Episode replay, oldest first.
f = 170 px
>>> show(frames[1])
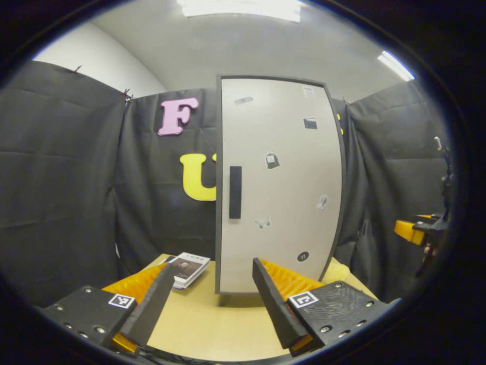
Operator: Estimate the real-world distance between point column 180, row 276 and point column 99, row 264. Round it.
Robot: About 65 cm.
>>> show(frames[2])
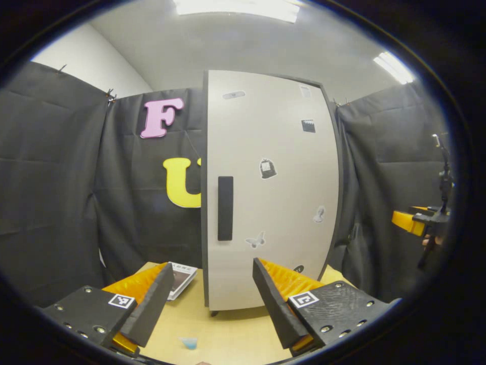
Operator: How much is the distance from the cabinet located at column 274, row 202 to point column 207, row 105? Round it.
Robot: That's roughly 27 cm.
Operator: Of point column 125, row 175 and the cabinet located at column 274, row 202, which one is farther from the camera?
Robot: Point column 125, row 175 is farther.
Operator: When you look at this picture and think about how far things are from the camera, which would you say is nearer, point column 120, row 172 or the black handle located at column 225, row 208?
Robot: the black handle located at column 225, row 208
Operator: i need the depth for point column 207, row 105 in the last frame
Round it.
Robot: Somewhere near 30 cm.
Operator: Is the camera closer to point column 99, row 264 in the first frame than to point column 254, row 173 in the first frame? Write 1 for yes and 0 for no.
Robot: 0
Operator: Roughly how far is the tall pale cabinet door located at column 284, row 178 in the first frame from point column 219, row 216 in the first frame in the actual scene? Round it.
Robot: 22 cm
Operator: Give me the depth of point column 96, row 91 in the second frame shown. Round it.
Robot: Depth: 55 cm.
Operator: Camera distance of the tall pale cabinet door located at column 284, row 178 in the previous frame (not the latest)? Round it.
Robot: It's about 44 cm away.
